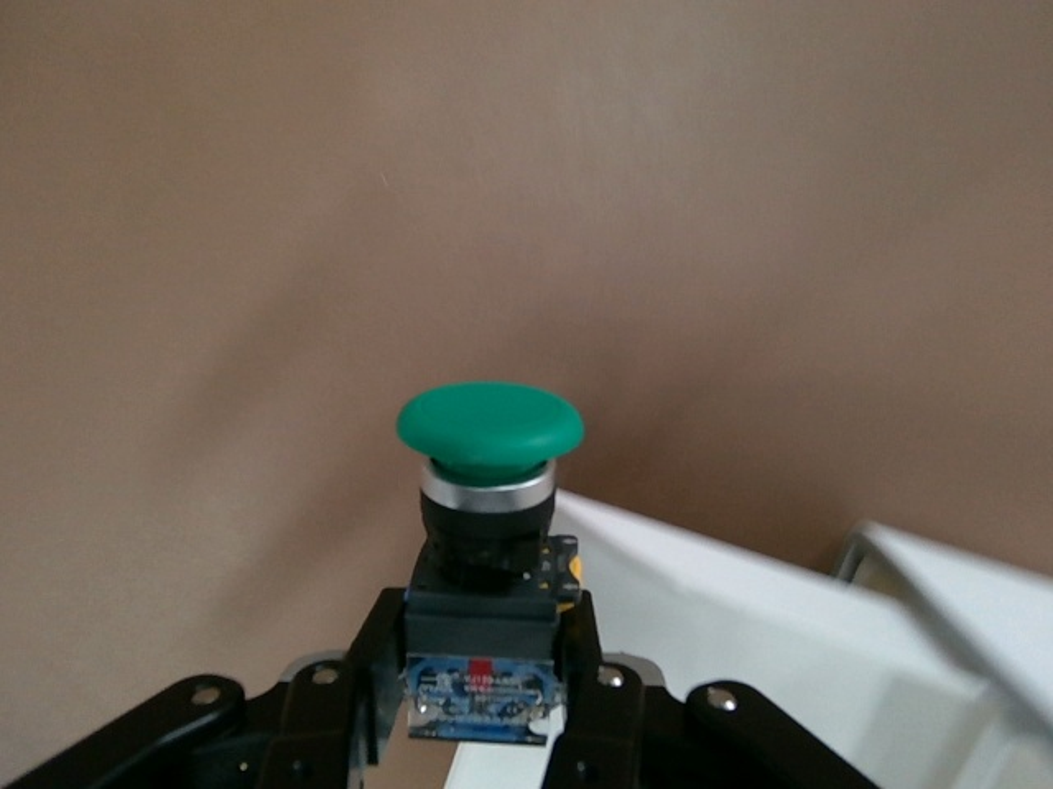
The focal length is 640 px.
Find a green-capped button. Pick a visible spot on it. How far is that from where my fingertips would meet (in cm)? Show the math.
Where the fingertips would meet: pixel (488, 628), depth ≈ 16.4 cm
Green-capped button: pixel (487, 431), depth ≈ 13.0 cm
Ahead = object depth - fingertip depth = 13.0 - 16.4 = -3.4 cm
Right of the fingertips ≈ 0.2 cm
Down from the fingertips ≈ -5.3 cm
Total distance = √(ahead² + right² + down²) = √((-3.4)² + 0.2² + (-5.3)²) = 6.3 cm
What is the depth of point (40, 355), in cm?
39.9
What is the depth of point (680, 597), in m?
0.269
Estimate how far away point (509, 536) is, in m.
0.135
